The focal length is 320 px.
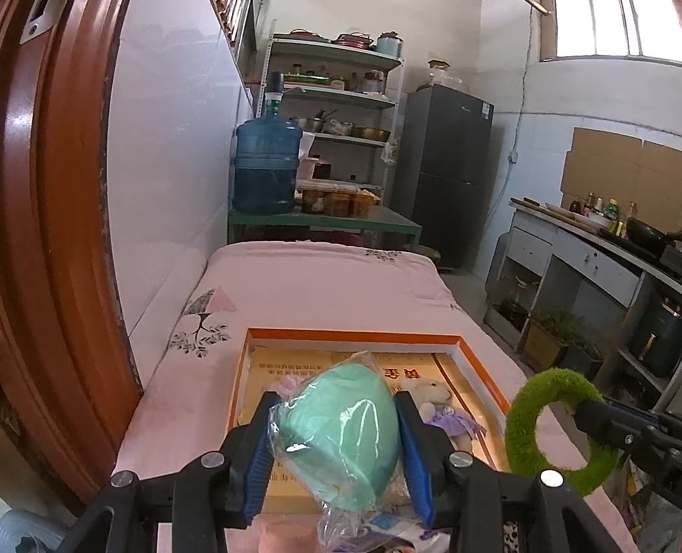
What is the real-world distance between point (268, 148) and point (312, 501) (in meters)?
1.20

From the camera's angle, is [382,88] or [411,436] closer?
[411,436]

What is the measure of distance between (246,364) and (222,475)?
291 millimetres

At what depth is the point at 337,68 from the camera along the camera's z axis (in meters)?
2.19

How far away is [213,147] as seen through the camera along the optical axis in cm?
73.0

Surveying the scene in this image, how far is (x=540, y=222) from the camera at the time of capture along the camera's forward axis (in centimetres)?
131.5

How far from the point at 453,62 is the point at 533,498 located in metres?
3.22

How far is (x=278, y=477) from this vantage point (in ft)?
0.73

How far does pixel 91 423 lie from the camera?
194 millimetres

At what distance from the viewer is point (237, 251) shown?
72.2 centimetres

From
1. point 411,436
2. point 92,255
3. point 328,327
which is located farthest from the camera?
point 328,327

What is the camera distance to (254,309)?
0.49 metres

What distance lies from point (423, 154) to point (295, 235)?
1200 mm

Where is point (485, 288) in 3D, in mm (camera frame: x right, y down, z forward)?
(982, 58, 1975)

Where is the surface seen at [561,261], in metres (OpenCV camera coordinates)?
(1.075, -0.110, 1.268)

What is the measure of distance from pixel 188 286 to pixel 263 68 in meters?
1.93

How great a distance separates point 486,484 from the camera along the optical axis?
5.9cm

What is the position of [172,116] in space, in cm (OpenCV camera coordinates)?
(-23.7, -24.0, 36.3)

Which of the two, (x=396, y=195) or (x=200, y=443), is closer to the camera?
(x=200, y=443)

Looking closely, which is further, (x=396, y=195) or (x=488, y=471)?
(x=396, y=195)

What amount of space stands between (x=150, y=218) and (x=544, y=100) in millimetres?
2517

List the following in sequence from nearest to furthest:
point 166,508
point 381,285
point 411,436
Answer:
point 166,508 → point 411,436 → point 381,285

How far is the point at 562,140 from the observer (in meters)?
1.60
